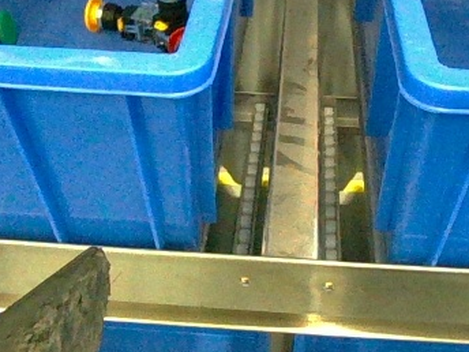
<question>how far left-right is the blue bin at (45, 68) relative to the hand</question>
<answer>Just about 0.117 m left.</answer>
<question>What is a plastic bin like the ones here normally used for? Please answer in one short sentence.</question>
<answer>It is normally used for holding and storing items.</answer>
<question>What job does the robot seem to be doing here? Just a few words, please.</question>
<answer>Picking items from bins</answer>
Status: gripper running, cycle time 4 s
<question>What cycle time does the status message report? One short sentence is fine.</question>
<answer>The reported cycle time is 4 s.</answer>
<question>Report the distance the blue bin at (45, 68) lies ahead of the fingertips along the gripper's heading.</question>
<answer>It's 0.160 m.</answer>
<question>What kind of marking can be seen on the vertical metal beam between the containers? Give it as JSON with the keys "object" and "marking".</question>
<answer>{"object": "vertical metal beam", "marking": "dark handwritten-looking characters"}</answer>
